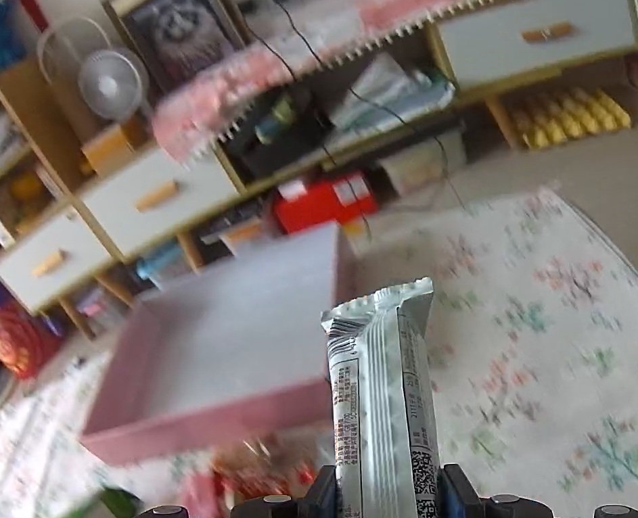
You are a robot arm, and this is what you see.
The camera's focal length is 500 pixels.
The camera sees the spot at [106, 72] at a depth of 42.7 in.
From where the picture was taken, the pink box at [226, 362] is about 17.5 in away.
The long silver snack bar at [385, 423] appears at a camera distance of 4.7 in.
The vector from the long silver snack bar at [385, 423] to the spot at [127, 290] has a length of 52.7 in.
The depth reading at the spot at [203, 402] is 16.4 in.
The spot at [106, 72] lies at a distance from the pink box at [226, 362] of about 37.4 in.
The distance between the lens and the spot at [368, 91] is 41.4 in.
